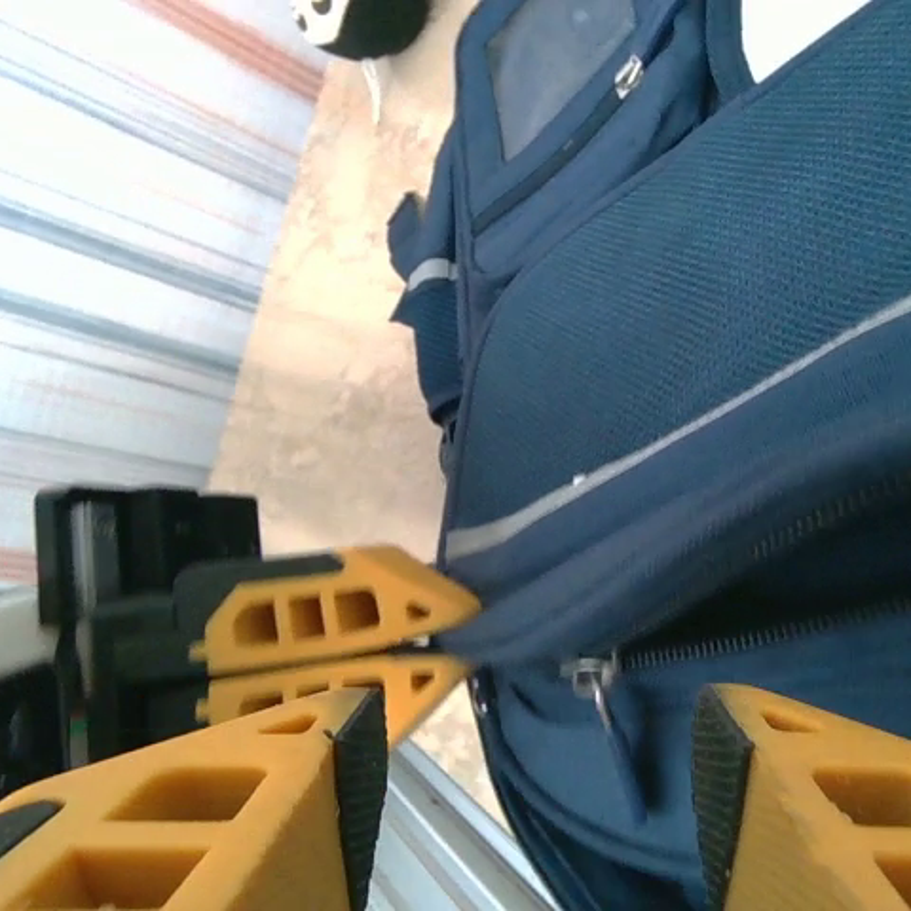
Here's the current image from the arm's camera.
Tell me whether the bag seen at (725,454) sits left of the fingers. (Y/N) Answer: N.
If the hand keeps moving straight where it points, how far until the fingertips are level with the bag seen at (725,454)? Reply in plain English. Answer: 2.9in more.
